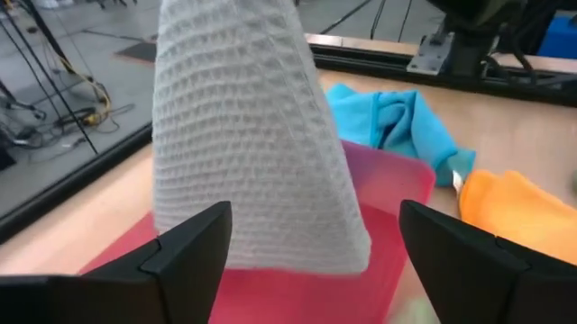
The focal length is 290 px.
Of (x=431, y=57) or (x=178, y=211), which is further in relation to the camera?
(x=431, y=57)

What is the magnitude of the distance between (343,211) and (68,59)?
3.543 metres

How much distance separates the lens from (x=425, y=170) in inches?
9.76

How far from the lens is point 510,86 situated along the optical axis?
43.0 centimetres

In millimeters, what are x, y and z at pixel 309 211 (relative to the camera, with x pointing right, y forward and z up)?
(9, 145, -23)

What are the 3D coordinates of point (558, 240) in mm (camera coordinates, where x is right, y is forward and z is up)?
(198, 214, -56)

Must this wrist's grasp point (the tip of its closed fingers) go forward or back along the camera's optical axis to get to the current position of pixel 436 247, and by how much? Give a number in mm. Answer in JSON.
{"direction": "back", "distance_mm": 26}

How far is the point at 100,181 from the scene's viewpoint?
1.218 ft

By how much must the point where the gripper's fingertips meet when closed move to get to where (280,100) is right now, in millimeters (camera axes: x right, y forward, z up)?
(-15, 17, 47)

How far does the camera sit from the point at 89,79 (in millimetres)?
2665

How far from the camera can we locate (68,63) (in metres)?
2.697

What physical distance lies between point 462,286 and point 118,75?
338.7cm

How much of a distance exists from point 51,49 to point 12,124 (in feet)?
2.790

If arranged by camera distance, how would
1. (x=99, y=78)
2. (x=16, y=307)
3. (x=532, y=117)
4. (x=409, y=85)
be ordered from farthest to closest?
(x=99, y=78), (x=409, y=85), (x=532, y=117), (x=16, y=307)

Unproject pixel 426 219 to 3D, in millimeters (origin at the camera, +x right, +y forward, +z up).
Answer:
(41, 89, -17)

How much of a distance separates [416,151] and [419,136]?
18mm

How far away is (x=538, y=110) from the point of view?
16.01 inches

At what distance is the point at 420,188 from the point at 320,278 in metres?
0.117

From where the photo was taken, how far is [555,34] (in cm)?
198.5

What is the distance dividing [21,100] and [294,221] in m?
3.299

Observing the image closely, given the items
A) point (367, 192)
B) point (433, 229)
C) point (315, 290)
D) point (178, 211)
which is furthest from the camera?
point (367, 192)

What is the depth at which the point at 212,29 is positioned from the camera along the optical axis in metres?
0.125

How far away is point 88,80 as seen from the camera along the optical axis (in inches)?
103.87

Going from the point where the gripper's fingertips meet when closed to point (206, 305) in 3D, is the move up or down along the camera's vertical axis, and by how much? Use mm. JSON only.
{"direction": "down", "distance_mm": 21}

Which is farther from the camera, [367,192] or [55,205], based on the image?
[55,205]

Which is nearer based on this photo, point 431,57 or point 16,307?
point 16,307

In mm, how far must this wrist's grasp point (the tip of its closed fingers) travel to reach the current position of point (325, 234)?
42
